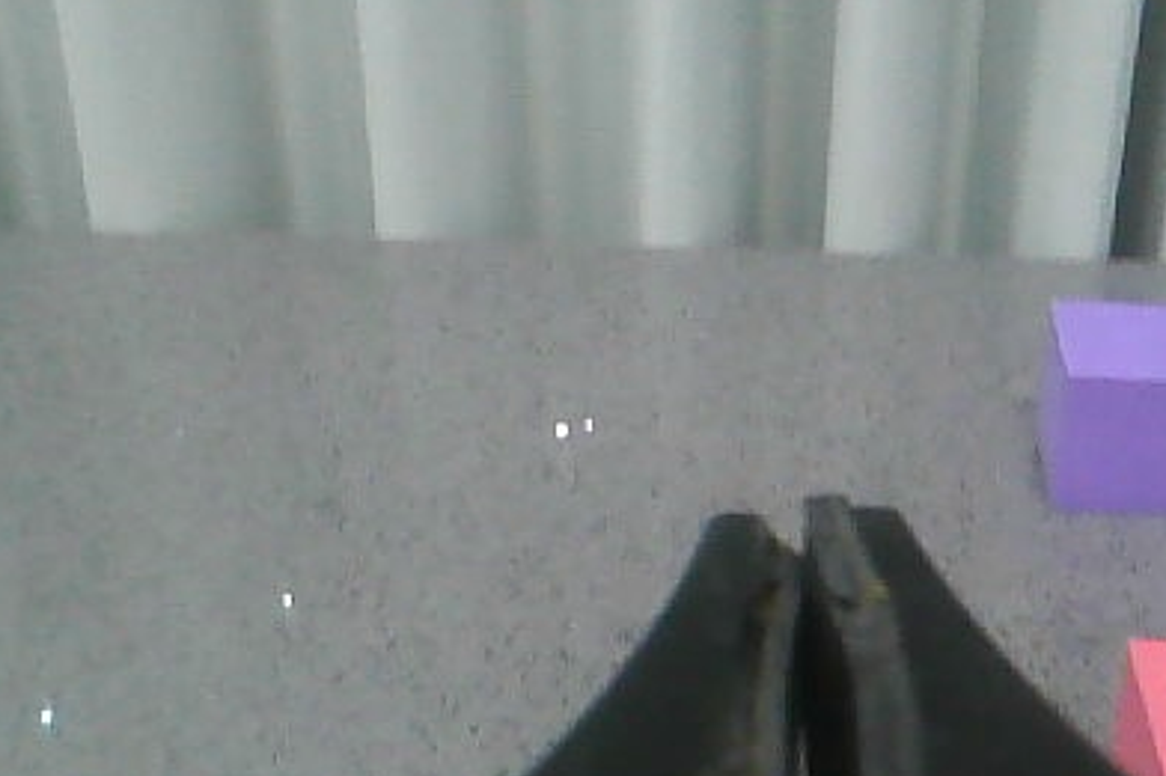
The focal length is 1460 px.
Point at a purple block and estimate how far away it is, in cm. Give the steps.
Position in the image: (1140, 399)
Edge pixels: (1134, 513), (1146, 306)
Size in pixels = sqrt((1146 - 1134)^2 + (513 - 306)^2) = 207 px
Actual size ≈ 7.9 cm
Depth = focal length * actual size / size in pixels = 1460 * 7.9 / 207 = 55.7 cm
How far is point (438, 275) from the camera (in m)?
0.709
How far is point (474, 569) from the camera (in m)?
0.507
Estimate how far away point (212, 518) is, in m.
0.529
